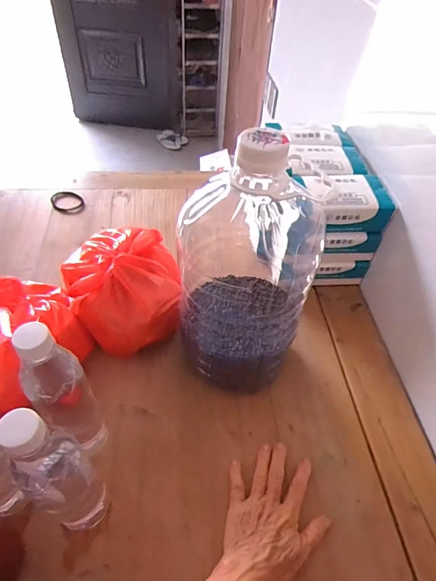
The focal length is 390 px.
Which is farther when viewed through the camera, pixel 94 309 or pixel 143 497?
pixel 94 309

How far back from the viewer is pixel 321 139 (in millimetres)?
716

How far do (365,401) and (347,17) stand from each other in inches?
63.31

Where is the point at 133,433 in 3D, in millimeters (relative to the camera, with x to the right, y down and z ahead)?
(-116, 198, 515)

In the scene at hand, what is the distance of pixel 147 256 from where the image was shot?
1.994ft

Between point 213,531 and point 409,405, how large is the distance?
0.328 metres

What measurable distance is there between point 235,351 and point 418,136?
546mm

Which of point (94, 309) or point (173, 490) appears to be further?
point (94, 309)

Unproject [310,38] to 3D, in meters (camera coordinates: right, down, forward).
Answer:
(0.338, -0.920, 1.502)

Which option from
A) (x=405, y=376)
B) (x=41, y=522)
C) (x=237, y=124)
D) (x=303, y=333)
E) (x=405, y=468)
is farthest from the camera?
(x=237, y=124)

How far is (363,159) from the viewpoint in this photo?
2.276 feet

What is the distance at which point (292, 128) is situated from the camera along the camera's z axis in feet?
2.400

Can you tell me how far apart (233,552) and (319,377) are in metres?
0.275

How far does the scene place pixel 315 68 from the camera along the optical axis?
161.2cm

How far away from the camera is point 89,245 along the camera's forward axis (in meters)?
0.641

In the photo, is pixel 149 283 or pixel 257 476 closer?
pixel 257 476

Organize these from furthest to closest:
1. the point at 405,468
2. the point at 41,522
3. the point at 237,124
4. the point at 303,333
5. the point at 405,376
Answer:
the point at 237,124, the point at 303,333, the point at 405,376, the point at 405,468, the point at 41,522

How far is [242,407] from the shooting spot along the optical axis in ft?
1.789

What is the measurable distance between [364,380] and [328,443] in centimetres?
12.4

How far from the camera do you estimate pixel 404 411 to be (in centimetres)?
54.9

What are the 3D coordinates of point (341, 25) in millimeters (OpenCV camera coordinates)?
(475, -1014, 1583)

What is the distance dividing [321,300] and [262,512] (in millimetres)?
377

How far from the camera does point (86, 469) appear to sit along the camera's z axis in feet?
1.508
